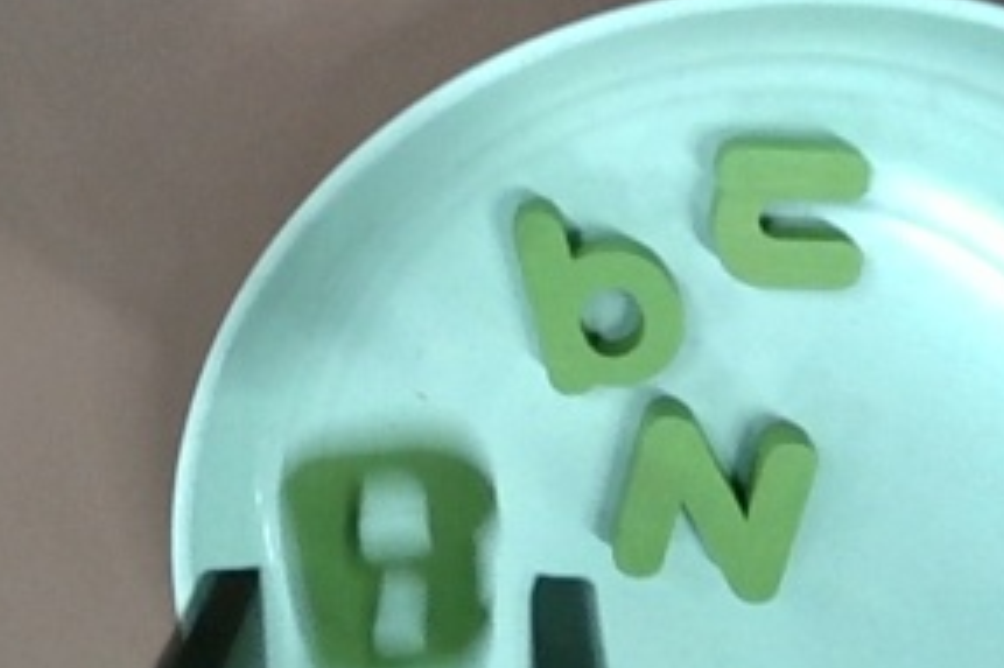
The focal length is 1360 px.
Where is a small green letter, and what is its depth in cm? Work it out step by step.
Pixel: (673, 477)
Edges: (628, 482), (799, 519)
Size in pixels = √((799 - 628)² + (519 - 482)²) = 175 px
True size ≈ 2.8 cm
Distance = focal length × true size / size in pixels = 1360 × 2.8 / 175 = 21.8 cm
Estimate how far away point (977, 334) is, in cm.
21.7
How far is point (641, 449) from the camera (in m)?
0.22
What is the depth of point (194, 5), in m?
0.22
